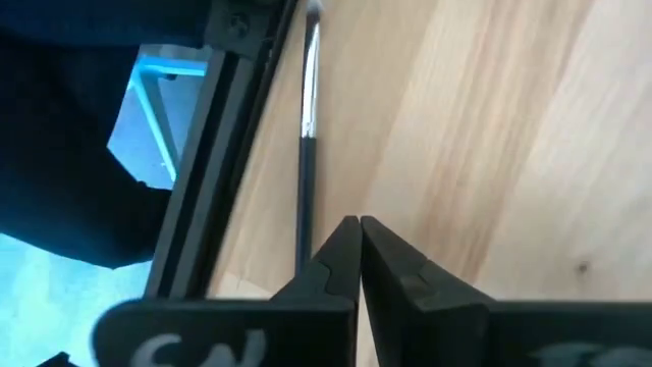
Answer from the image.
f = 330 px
In this image, the depth of the spot at pixel (609, 220) is roughly 11cm.
distance from the spot at pixel (605, 77) to the spot at pixel (650, 256) is roughly 6cm
As the crow flies, the spot at pixel (486, 141) to the spot at pixel (369, 36) is 6cm.
The camera is separated from the spot at pixel (486, 141) by 12cm.
The straight-line distance between the spot at pixel (258, 115) and the spot at pixel (609, 220) is 14cm.
In camera coordinates, the spot at pixel (369, 36) has a depth of 13cm.
